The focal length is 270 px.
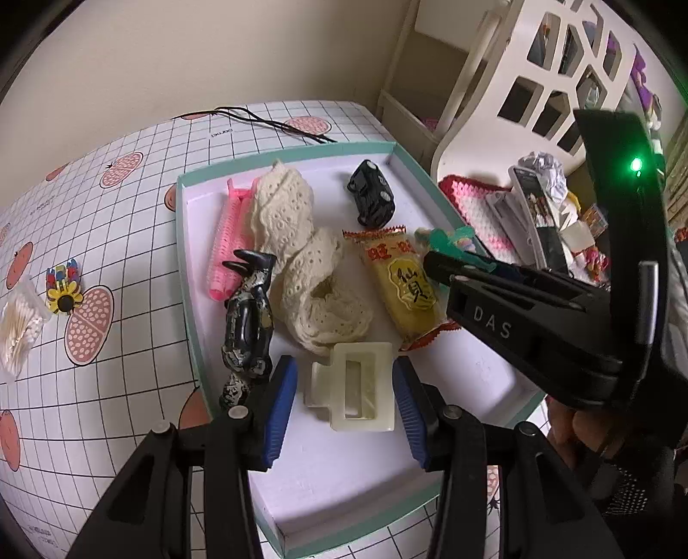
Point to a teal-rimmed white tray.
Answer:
[191, 275]

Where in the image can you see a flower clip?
[65,288]

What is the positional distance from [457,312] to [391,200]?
0.13 metres

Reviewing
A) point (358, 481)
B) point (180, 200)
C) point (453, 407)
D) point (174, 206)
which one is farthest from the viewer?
point (174, 206)

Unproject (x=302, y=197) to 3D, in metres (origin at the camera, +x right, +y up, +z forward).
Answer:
(-0.022, 0.055, 0.140)

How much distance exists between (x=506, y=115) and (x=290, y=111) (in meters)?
0.32

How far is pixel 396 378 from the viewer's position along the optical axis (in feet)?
0.36

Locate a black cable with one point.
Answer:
(275, 125)

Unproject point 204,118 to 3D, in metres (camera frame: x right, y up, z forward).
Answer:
(-0.204, 0.262, 0.286)

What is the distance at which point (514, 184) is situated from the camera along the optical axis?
0.834 ft

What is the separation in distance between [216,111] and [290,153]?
20.8 centimetres

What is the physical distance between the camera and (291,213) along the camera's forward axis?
137 mm

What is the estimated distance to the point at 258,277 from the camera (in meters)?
0.14

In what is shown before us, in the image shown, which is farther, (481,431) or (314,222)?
(314,222)

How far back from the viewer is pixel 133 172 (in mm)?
220

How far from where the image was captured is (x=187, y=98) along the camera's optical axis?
0.30 m

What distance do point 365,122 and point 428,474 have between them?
434 millimetres

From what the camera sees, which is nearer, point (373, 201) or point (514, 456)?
point (514, 456)

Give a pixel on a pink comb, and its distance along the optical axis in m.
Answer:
[226, 241], 0.169 m

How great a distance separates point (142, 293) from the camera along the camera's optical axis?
0.539ft

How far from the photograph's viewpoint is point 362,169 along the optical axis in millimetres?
223
